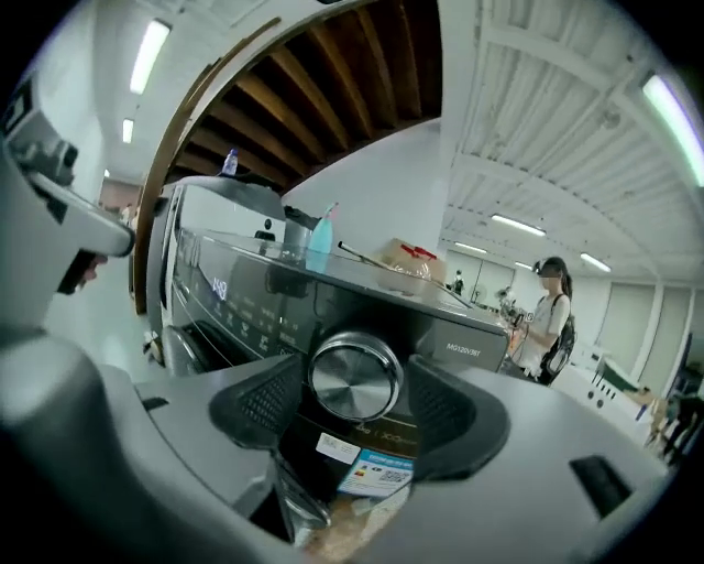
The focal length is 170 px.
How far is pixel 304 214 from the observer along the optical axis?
1235 mm

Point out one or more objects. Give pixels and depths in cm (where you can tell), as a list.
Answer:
- washing machine (238,290): 15.3 cm
- round silver dial (355,377): 10.0 cm
- person (548,313)

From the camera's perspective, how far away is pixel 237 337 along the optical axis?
0.500 feet

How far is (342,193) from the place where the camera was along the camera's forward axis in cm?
165.1

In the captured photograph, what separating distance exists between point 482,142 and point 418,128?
2.872ft

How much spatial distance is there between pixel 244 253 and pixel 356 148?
1898 millimetres

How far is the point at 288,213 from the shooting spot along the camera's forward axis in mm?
1197

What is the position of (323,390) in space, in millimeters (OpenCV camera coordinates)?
(-20, 81, 105)

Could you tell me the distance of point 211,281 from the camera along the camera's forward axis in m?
0.173

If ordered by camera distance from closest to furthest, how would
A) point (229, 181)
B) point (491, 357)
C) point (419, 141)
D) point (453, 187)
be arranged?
point (491, 357)
point (229, 181)
point (419, 141)
point (453, 187)

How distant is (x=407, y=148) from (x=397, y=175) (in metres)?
0.331

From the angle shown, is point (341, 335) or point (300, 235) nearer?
point (341, 335)

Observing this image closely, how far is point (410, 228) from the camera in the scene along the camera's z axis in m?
1.621

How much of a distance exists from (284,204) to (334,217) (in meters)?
0.689

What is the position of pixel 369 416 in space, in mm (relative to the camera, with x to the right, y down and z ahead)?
(12, 98, 97)

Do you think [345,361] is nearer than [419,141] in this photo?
Yes

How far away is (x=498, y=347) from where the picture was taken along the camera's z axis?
3.63 inches

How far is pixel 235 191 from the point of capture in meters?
0.540
